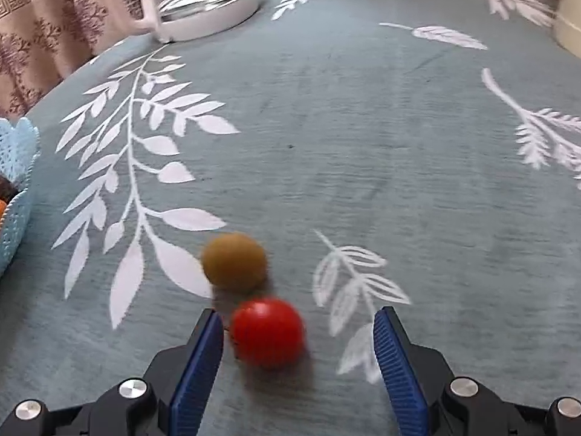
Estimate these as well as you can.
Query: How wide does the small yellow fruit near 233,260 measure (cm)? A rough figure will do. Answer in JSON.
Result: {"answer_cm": 3}
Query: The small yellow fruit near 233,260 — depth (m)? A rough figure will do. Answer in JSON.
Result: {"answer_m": 0.15}
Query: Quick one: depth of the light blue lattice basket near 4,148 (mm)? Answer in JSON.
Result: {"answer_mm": 245}
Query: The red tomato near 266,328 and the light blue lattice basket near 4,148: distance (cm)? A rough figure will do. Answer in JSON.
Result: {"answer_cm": 29}
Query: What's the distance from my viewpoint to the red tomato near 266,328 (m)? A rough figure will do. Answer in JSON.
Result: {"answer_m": 0.13}
